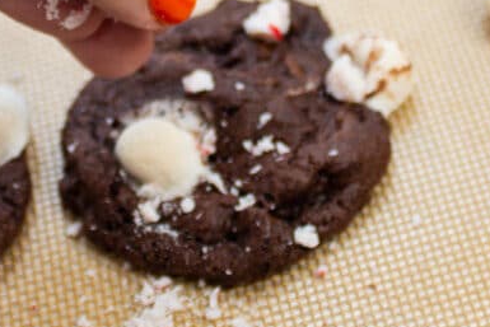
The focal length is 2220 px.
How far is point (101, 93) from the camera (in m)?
0.42
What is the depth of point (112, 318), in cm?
39.4
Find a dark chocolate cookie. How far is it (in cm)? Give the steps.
Pixel: (233, 141)
Opposite edges: (73, 210), (409, 64)
Size in pixels = √((409 - 73)² + (210 - 64)²) = 366 px
True size ≈ 6.7 cm
Depth = focal length · true size / size in pixels = 2220 · 6.7 / 366 = 40.6 cm
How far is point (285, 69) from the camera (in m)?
0.42
